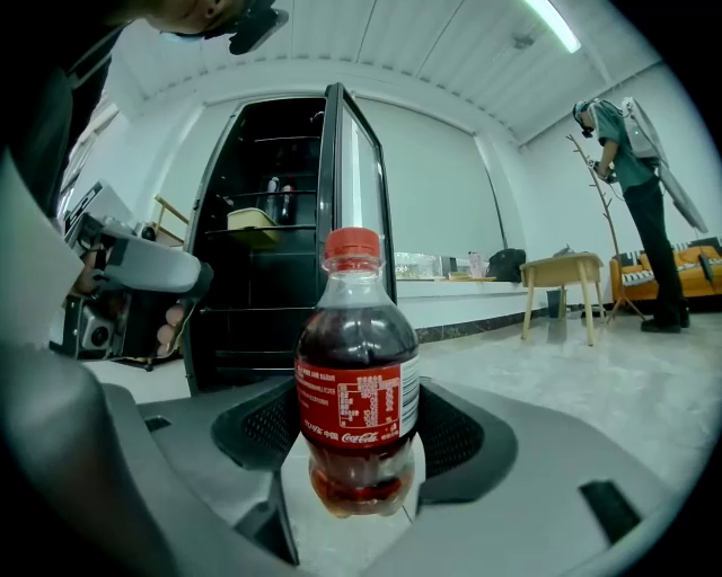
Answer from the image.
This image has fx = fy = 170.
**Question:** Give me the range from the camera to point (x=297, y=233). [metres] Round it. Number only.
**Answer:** 0.63

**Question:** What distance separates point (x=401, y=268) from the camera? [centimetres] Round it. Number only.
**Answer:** 125

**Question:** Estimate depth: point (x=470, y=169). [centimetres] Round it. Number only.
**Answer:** 154

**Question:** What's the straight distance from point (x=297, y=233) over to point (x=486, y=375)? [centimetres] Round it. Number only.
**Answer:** 88

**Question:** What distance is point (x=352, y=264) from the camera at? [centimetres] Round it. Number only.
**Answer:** 7

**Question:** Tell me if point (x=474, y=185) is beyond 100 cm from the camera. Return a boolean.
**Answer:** True

